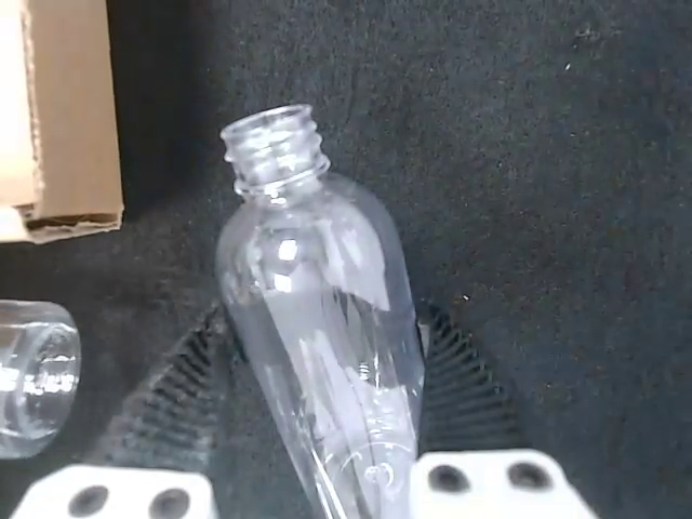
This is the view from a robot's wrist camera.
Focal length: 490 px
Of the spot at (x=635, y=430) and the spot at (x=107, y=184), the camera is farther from the spot at (x=635, y=430).
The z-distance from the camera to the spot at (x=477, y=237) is 15 cm.
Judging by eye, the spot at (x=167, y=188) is 15 cm from the camera.
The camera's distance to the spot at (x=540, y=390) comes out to 16 cm.
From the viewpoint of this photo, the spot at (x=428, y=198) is 15 cm away.
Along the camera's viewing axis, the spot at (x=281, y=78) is 15 cm out.
